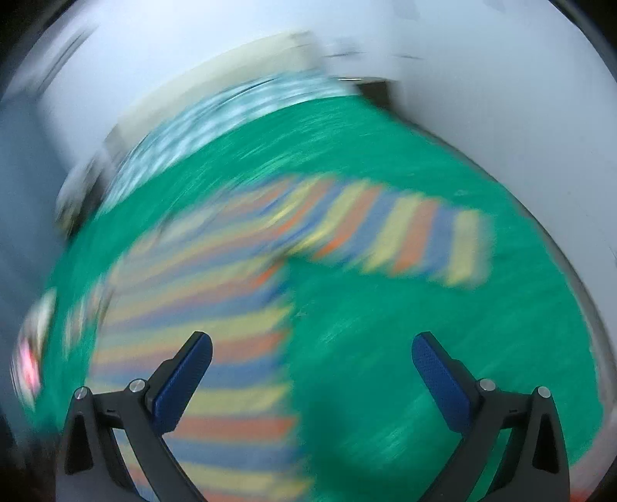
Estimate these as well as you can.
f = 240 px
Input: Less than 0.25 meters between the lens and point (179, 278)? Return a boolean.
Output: false
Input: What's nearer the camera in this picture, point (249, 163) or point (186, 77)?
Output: point (249, 163)
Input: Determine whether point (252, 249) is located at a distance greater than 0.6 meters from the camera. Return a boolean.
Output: false
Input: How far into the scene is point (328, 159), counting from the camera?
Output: 0.406 meters
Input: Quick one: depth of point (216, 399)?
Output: 0.196 meters
